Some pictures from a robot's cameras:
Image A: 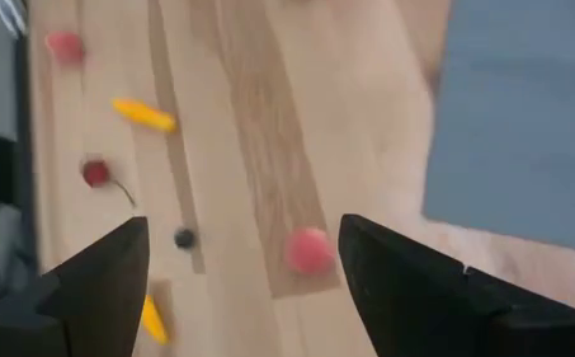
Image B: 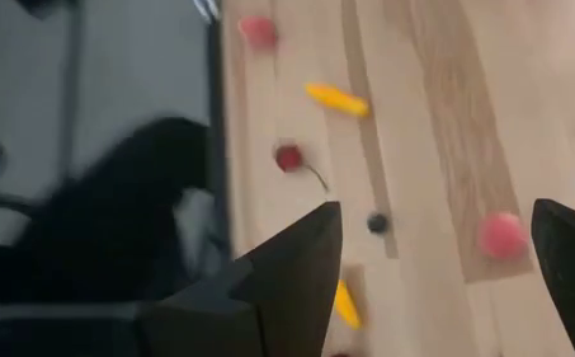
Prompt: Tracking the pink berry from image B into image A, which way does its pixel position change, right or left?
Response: left

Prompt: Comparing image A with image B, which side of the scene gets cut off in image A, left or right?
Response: left

